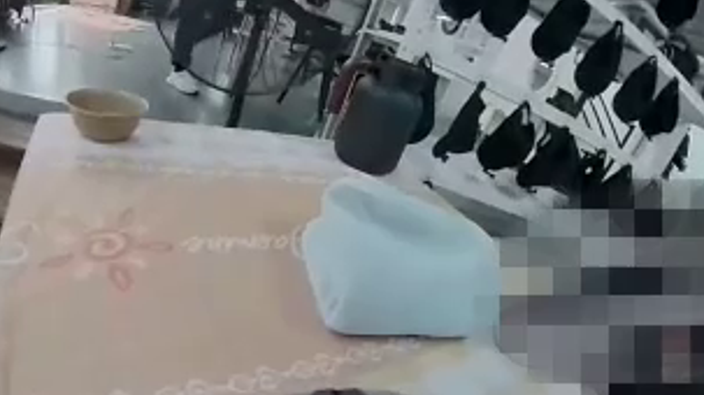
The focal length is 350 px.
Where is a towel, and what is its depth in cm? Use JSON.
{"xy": [398, 261], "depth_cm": 31.2}
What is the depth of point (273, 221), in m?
0.42
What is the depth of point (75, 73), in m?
2.00
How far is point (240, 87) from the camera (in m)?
1.18
